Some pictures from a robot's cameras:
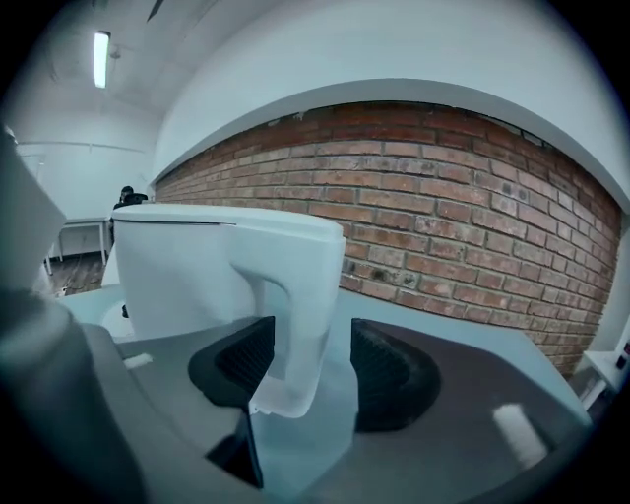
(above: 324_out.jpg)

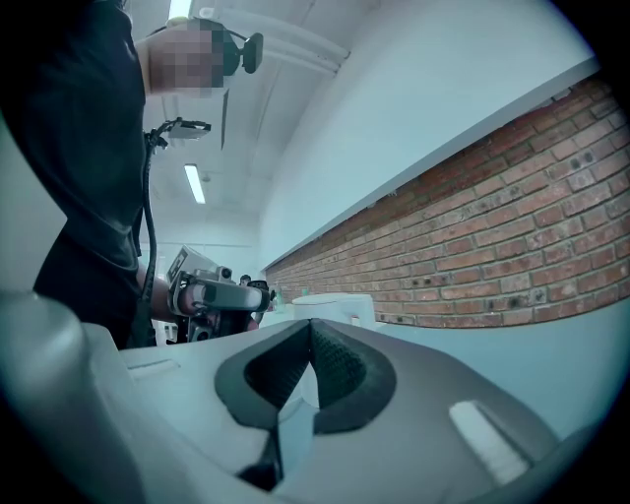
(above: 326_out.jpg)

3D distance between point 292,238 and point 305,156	88.2 centimeters
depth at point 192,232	297.9 centimeters
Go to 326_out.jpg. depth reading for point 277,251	214.6 centimeters
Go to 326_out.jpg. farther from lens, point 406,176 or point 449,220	Point 406,176
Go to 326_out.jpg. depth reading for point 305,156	138.3 centimeters
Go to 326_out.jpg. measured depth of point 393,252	72.0 centimeters
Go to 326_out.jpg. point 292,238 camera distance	160.5 centimeters
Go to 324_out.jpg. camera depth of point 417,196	38.1 centimeters
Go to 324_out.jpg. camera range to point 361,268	48.3 centimeters
